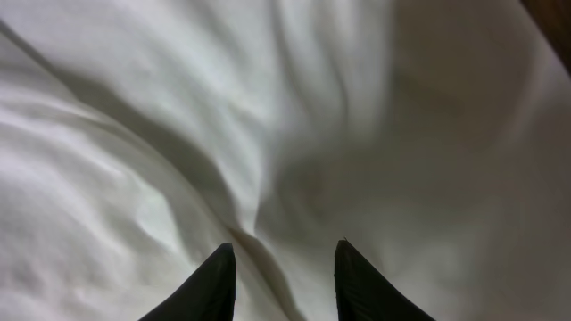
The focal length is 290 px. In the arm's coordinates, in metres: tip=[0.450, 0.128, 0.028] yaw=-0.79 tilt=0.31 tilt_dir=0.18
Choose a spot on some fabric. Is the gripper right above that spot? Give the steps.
Fabric: pixel (274, 126)
Where the gripper would land: (269, 226)
Gap right in the image: about 0.002 m
Gap up in the image: about 0.043 m
Image right, in the arm's axes = (cos(yaw), sin(yaw)) = (cos(-0.79), sin(-0.79)) = (0.704, -0.710)
Image up, in the arm's axes = (-sin(yaw), cos(yaw)) = (0.710, 0.704)
Move = gap right * image right + gap up * image up = 0.002 * (0.704, -0.710) + 0.043 * (0.710, 0.704) = (0.032, 0.029) m
Target = tip + move = (0.450, 0.128) + (0.032, 0.029) = (0.482, 0.157) m
Distance to move = sqrt(0.032^2 + 0.029^2) = 0.043 m
Lined up (within 0.02 m)? 0.043 >= 0.02, so no
